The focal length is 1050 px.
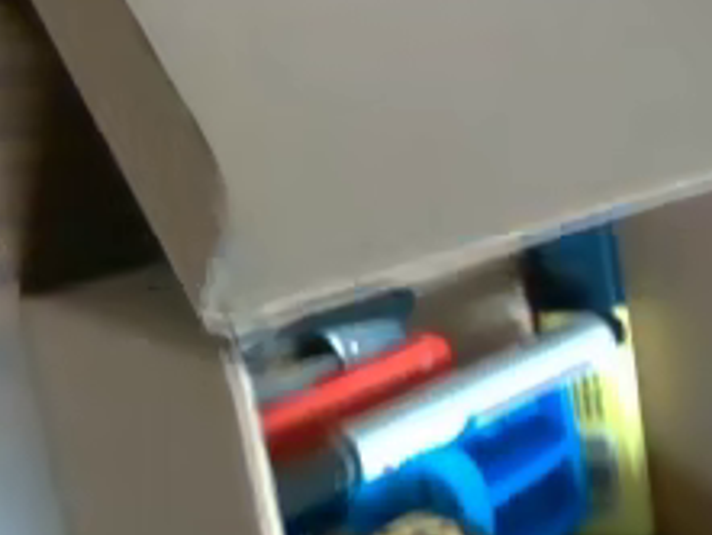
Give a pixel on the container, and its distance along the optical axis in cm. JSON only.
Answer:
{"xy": [162, 472], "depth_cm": 20.5}

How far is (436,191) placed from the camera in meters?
0.21

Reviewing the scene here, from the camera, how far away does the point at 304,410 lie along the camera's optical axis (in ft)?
0.91

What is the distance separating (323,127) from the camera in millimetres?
205

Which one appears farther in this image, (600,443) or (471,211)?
(600,443)

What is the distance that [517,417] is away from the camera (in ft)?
1.08

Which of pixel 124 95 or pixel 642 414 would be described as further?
pixel 642 414

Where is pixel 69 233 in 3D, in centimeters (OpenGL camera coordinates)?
(-7.2, 0.9, -25.7)

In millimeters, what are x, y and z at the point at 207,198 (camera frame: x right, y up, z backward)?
(-23, 11, -164)

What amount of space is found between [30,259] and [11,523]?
0.07 metres

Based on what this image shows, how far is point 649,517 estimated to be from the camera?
0.36 meters

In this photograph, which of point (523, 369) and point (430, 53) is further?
point (523, 369)

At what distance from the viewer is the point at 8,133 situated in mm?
246

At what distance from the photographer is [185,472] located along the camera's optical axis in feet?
0.64

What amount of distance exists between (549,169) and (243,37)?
66 millimetres

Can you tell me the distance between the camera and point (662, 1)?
27.3 centimetres

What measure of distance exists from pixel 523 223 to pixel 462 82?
0.122 ft

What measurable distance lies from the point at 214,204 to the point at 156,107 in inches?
0.87
